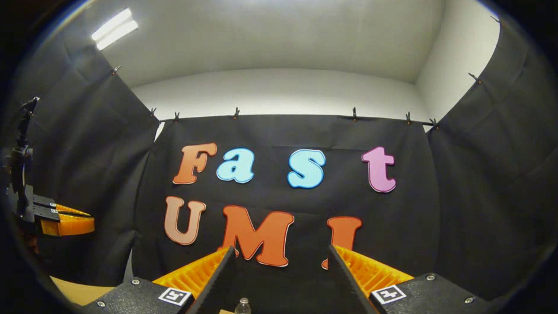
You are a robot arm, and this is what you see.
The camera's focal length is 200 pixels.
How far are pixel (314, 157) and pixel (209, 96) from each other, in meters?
1.90 m
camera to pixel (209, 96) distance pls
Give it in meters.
2.24 m
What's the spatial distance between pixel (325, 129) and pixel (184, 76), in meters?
2.59 m
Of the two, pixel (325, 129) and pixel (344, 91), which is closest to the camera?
Pixel (325, 129)
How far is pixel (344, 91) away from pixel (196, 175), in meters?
1.86 m
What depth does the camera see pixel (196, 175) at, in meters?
0.99 m
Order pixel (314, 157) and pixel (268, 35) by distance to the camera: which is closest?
Pixel (314, 157)
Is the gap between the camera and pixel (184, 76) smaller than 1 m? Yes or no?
No
